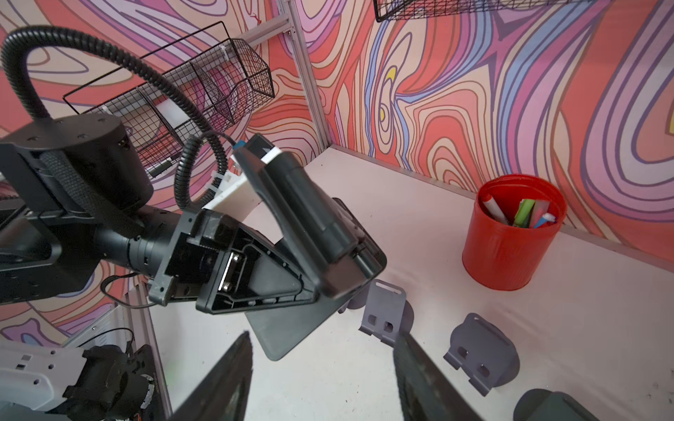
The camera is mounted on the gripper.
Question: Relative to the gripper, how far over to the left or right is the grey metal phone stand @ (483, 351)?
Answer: Probably 0.206 m right.

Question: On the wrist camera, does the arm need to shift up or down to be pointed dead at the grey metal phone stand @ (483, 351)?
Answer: The answer is down.

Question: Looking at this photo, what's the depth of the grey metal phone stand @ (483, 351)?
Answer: Somewhere near 0.311 m.

